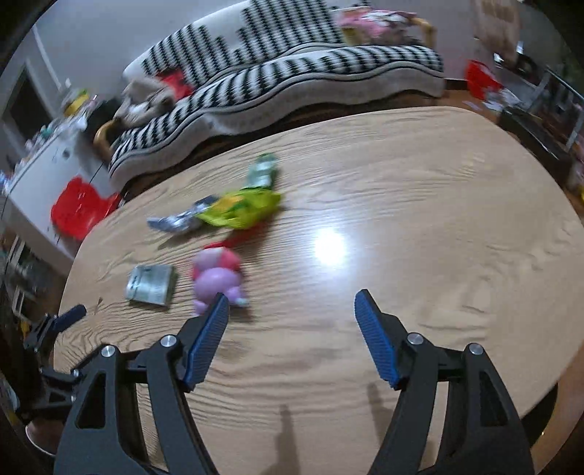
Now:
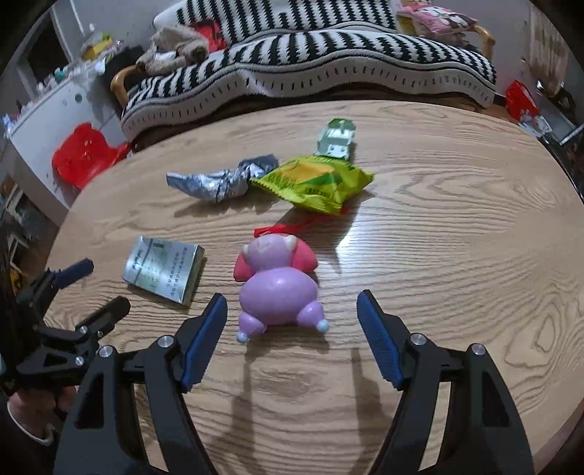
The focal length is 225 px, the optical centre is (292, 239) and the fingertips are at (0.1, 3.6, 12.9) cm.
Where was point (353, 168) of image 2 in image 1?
[264, 193]
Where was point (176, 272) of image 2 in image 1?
[159, 285]
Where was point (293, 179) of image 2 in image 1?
[221, 210]
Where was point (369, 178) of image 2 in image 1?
[278, 197]
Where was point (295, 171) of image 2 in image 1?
[222, 205]
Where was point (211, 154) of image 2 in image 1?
[181, 197]
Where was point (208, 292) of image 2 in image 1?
[181, 296]
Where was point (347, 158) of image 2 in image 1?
[267, 184]
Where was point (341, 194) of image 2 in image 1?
[249, 215]
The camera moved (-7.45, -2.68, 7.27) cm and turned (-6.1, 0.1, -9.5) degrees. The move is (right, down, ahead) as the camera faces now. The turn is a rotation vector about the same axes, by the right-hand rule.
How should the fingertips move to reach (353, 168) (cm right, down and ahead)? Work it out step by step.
Match in image 1: (264, 193)
Lens distortion: small
With the camera's turn undone = (264, 193) rotated by (6.1, -0.1, 9.5) degrees = (273, 163)
Shift in x = 273 - 353 = -80 px
Pixels from centre = 273 - 292 = -19 px
Depth = (focal length * move right - pixels from centre * move ahead) / shift = (225 * (-7.45) - (-19) * 7.27) / (-80) = (-1676.25 - (-138.13)) / (-80) = -1538.12 / (-80) = 19.2 cm
Right of the camera: about 5.5 cm
Down from the camera: about -6.5 cm
Offset = (right, down, depth) - fingertips = (5.5, -6.5, 19.2) - (0.1, 3.6, 12.9) = (5.4, -10.1, 6.3) cm
Between the fingers? no
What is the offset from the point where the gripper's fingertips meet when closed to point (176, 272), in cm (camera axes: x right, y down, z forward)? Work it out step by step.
Match in image 1: (159, 285)
Lens distortion: large, but it has little effect on this depth
With the camera's turn undone = (159, 285) rotated by (6.1, -0.1, 9.5) degrees = (156, 238)
Shift in y = 238 - 272 = -34 px
Pixels from centre = 238 - 239 = -1 px
Depth = (focal length * move down - pixels from centre * move ahead) / shift = (225 * (-2.68) - (-1) * 7.27) / (-34) = (-603 - (-7.27)) / (-34) = -595.73 / (-34) = 17.5 cm
Right of the camera: about -10.1 cm
Down from the camera: about 2.8 cm
Offset = (right, down, depth) - fingertips = (-10.1, 2.8, 17.5) - (0.1, 3.6, 12.9) = (-10.2, -0.8, 4.6) cm
Between the fingers? no
